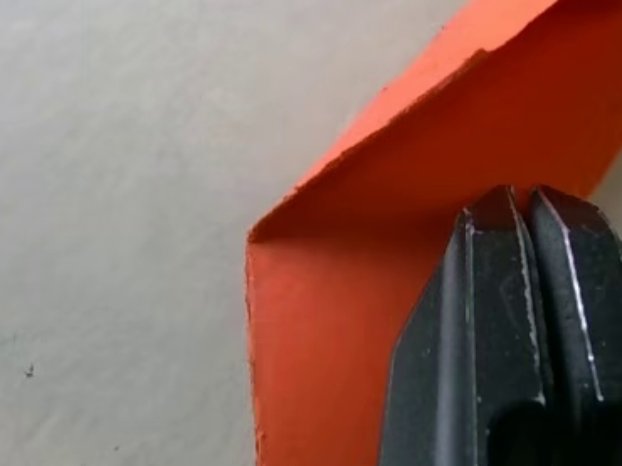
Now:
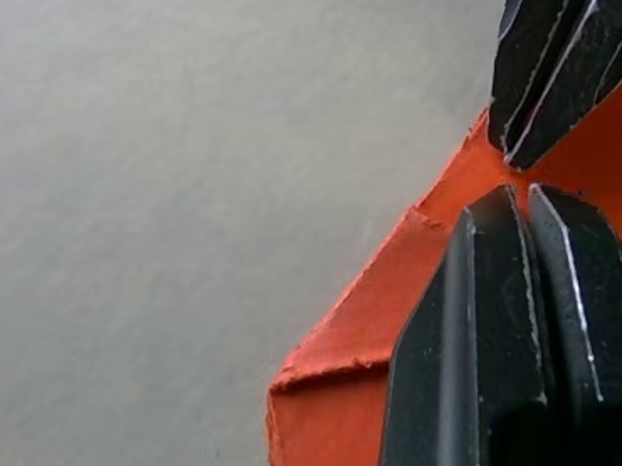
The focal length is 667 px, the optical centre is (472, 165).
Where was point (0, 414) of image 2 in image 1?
[24, 252]
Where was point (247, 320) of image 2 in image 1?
[239, 186]
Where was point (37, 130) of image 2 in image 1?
[67, 23]
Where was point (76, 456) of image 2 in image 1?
[85, 289]
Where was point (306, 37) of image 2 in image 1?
out of view
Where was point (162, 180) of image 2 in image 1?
[173, 68]
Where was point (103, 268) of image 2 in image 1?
[117, 138]
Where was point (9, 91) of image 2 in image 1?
out of view
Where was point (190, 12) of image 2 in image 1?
out of view
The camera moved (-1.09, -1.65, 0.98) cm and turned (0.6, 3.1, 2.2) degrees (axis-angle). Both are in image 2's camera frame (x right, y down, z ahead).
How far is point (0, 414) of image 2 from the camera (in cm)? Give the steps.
Same point in image 1: (24, 252)
Lens distortion: too large to triangulate
Depth ≈ 9.0 cm
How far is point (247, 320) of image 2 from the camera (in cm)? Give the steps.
Same point in image 1: (239, 186)
Lens distortion: small
Corrected for the turn = (239, 186) rotated by (-0.6, -3.1, -2.2) degrees = (199, 203)
Disparity in y = 203 - 320 = -117 px
Pixels from centre = 203 - 165 = 38 px
Depth = (focal length * move down - pixels from centre * move ahead) / disparity = (667 * (-1.65) - 38 * 0.98) / (-117) = (-1100.55 - 37.24) / (-117) = -1137.79 / (-117) = 9.7 cm
